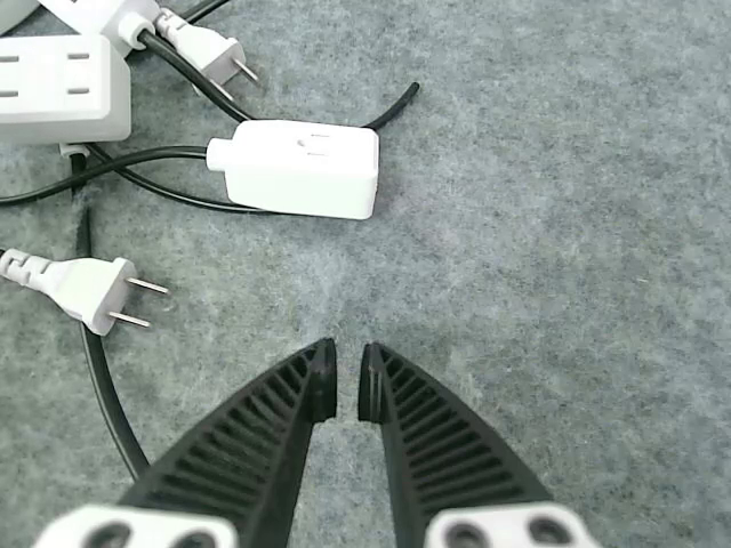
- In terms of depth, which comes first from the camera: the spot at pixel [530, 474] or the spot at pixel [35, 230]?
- The spot at pixel [530, 474].
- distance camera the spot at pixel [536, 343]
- 7 in.
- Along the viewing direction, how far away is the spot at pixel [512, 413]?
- 7 in.
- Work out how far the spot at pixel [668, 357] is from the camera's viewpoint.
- 7 in.
